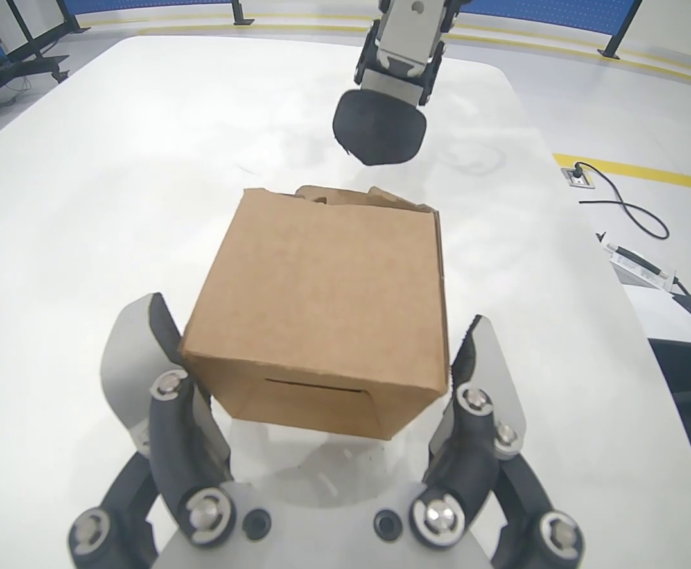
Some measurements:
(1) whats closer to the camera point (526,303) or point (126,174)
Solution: point (526,303)
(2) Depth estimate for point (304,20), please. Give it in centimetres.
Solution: approx. 242.6 cm
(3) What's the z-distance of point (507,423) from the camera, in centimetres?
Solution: approx. 8.3 cm
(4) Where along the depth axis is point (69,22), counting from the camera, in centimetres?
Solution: approx. 241.0 cm
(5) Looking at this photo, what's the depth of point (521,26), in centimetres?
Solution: approx. 242.1 cm
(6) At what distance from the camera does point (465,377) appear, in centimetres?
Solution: approx. 9.8 cm
